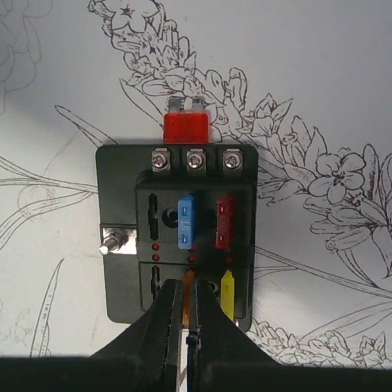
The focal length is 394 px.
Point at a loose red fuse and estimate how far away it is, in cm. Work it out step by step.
Position in the image: (185, 127)
Endpoints: (164, 120), (209, 120)
Span in pixels = 209 - 164 = 45 px
True span ≈ 1.9 cm
Depth = focal length * true span / span in pixels = 394 * 1.9 / 45 = 16.6 cm
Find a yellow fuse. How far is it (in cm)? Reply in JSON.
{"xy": [226, 293], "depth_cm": 16.0}
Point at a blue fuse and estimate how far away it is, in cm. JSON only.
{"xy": [187, 222], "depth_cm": 14.8}
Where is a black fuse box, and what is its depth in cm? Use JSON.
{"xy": [122, 201], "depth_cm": 17.7}
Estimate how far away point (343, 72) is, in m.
0.150
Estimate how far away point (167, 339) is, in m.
0.089
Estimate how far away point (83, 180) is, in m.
0.182
